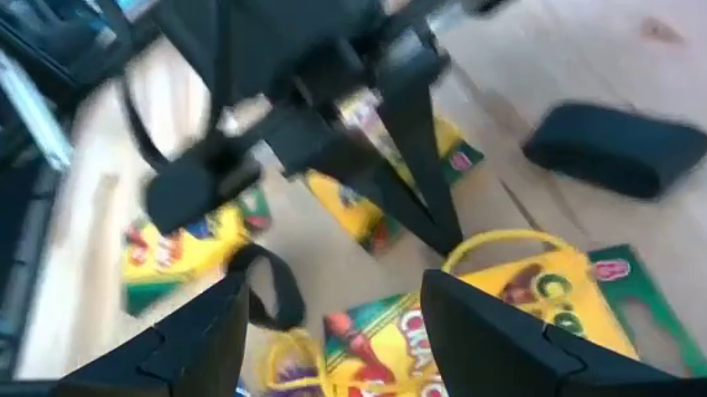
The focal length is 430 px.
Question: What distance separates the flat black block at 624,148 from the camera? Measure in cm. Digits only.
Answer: 14.2

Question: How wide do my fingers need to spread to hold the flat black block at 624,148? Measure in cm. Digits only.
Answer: 2.9

